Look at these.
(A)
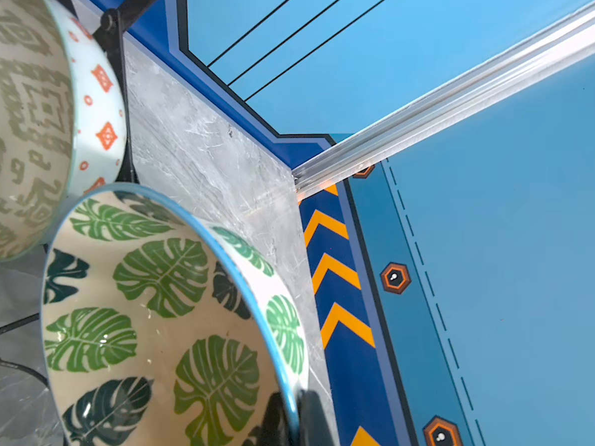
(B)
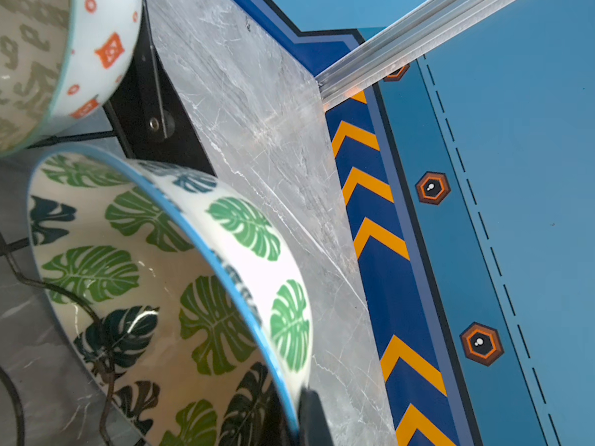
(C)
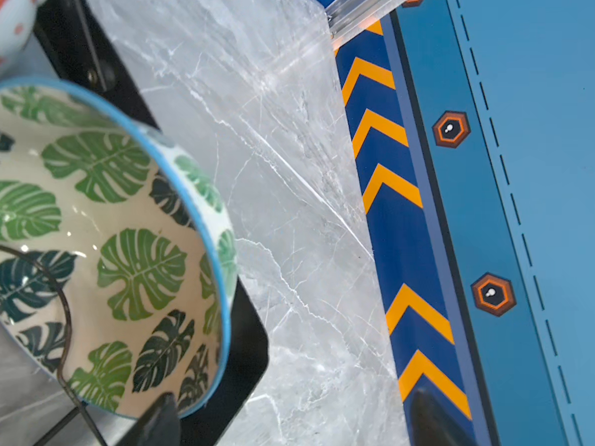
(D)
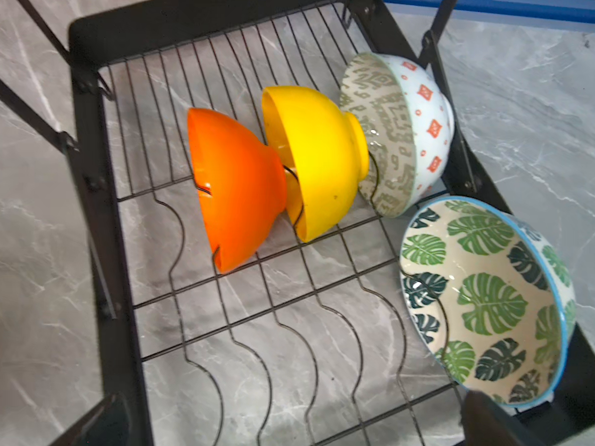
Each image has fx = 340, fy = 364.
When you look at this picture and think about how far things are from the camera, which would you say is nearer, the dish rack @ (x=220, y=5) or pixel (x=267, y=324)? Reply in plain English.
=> Of the dish rack @ (x=220, y=5) and pixel (x=267, y=324), the lower depth value goes to pixel (x=267, y=324).
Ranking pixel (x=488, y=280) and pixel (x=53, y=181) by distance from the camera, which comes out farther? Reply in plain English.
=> Of pixel (x=488, y=280) and pixel (x=53, y=181), the one sitting further away is pixel (x=53, y=181).
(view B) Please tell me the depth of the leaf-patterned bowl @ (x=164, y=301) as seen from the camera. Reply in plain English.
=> The depth of the leaf-patterned bowl @ (x=164, y=301) is 15.6 cm.
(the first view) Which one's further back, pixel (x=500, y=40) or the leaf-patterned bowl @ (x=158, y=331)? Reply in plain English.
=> In terms of distance to the camera, between pixel (x=500, y=40) and the leaf-patterned bowl @ (x=158, y=331) the larger belongs to pixel (x=500, y=40).
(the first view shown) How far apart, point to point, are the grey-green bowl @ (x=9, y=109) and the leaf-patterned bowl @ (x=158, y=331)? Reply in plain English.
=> Measured point to point, the grey-green bowl @ (x=9, y=109) and the leaf-patterned bowl @ (x=158, y=331) are 14.2 cm apart.
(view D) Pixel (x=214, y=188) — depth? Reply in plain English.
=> The scene depth at pixel (x=214, y=188) is 19.4 cm.
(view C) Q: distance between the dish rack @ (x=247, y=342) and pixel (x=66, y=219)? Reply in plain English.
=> The direct distance between the dish rack @ (x=247, y=342) and pixel (x=66, y=219) works out to 10.6 cm.
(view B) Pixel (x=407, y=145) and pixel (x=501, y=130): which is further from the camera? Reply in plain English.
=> In terms of distance to the camera, between pixel (x=407, y=145) and pixel (x=501, y=130) the larger belongs to pixel (x=407, y=145).
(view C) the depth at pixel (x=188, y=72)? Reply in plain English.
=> Seen from the camera, pixel (x=188, y=72) lies at a depth of 26.6 cm.
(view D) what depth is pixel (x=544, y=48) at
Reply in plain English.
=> From the lens, pixel (x=544, y=48) is about 38.0 cm away.
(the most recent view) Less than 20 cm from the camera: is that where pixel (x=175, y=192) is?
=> no
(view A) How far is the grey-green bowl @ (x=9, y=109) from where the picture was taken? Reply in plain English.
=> As far as I can tell, the grey-green bowl @ (x=9, y=109) is 18.2 cm from the camera.
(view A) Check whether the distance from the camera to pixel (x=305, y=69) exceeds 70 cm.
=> no
